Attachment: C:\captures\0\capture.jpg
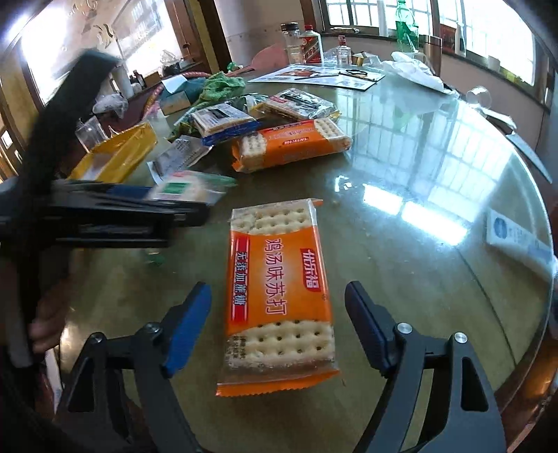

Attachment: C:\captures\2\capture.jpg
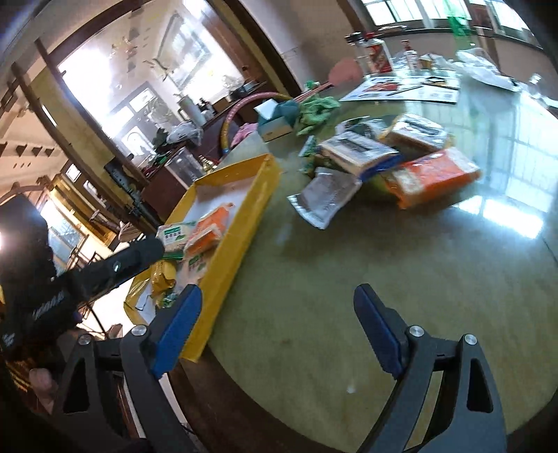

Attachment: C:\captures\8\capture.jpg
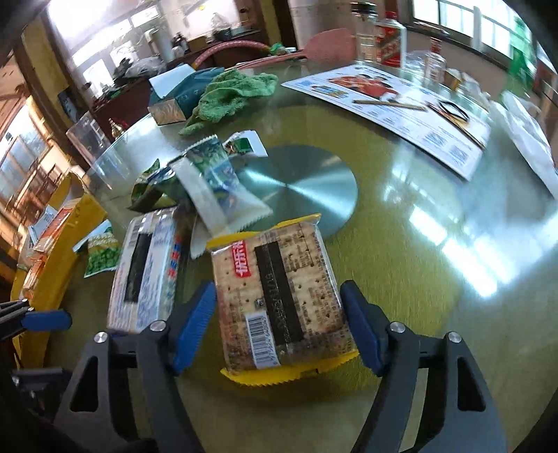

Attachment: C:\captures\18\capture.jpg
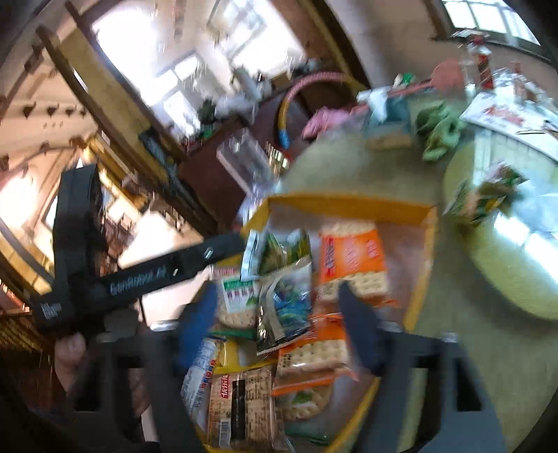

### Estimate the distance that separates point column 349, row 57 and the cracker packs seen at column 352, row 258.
About 68.7 inches, straight-line.

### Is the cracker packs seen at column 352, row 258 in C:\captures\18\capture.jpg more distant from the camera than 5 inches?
yes

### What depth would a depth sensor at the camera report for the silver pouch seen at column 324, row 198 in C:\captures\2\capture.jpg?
Roughly 9.9 inches from the viewpoint.

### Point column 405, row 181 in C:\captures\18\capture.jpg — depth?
Looks like 10.3 inches.

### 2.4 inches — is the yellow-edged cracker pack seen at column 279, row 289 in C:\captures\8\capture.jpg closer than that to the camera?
no

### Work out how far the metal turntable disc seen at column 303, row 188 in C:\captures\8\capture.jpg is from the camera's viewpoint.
That's 6.8 inches.

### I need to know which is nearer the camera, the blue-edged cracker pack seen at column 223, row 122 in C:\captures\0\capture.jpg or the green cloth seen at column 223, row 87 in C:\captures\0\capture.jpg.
It looks like the blue-edged cracker pack is nearer.

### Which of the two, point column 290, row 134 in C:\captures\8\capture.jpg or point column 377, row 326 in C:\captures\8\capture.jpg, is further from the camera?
The farther one is point column 290, row 134 in C:\captures\8\capture.jpg.

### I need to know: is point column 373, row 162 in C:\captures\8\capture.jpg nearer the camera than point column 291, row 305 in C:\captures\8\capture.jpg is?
no

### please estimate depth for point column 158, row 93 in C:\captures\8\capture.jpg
10.3 inches, roughly.

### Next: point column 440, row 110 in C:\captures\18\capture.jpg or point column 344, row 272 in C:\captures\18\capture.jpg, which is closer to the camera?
The nearer one is point column 344, row 272 in C:\captures\18\capture.jpg.

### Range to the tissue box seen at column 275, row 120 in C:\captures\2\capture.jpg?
It's roughly 18.1 inches from the lens.

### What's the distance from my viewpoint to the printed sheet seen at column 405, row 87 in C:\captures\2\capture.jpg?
Approximately 14.8 inches.

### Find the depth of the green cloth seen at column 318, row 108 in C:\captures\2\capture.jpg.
Maybe 17.0 inches.

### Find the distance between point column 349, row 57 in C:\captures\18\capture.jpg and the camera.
Maybe 46.2 inches.

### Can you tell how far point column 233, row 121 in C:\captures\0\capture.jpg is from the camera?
Its depth is about 8.3 inches.

